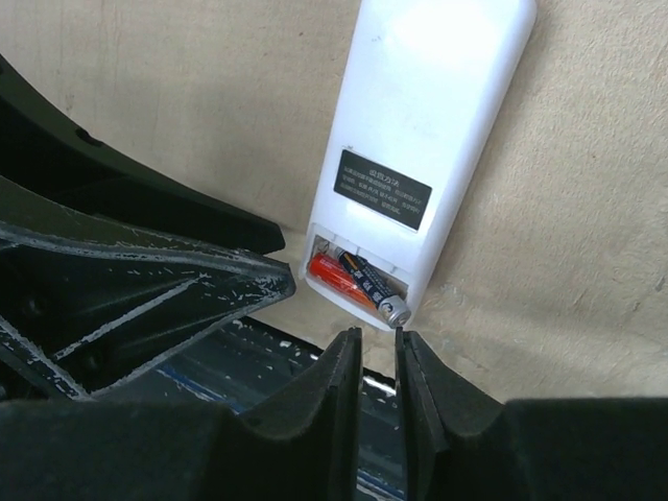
How far back from the lens is the surface at <650, 220>?

about 5.2 inches

From where this photo was taken, how far away is the surface at <379, 236>?

about 6.7 inches

Please report the distance between the lens and the surface at <218, 386>.

about 11.1 inches

